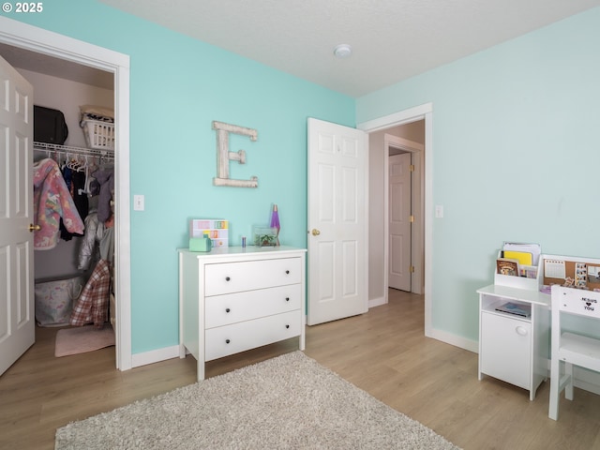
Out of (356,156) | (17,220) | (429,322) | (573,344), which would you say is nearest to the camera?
(573,344)

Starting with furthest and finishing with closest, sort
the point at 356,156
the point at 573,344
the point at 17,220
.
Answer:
the point at 356,156, the point at 17,220, the point at 573,344

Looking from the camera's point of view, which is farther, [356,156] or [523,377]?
[356,156]

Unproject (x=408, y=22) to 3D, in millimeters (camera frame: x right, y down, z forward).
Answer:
(769, -1435, 2180)

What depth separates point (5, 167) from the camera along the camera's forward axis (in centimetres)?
208

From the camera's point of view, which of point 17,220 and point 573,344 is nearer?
point 573,344

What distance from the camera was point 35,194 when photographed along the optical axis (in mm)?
2805

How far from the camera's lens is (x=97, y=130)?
2951 mm

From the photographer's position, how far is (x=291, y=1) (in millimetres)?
1977

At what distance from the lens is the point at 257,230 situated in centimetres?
270

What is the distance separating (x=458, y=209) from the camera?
2678 millimetres

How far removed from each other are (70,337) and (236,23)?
9.60ft

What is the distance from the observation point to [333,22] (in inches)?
86.0

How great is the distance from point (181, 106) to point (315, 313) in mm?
2230

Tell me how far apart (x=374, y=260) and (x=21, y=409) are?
3380 millimetres

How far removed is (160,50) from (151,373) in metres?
2.33

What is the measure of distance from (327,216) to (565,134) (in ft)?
6.42

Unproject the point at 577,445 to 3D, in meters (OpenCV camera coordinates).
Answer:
(1.33, 1.06, 1.48)

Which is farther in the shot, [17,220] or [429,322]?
[429,322]

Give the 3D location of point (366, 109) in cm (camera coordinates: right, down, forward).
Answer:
(75, -131, 347)

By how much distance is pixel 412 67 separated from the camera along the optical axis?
2826mm

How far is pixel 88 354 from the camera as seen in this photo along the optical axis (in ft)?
7.82

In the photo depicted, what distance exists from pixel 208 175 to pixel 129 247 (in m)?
0.80
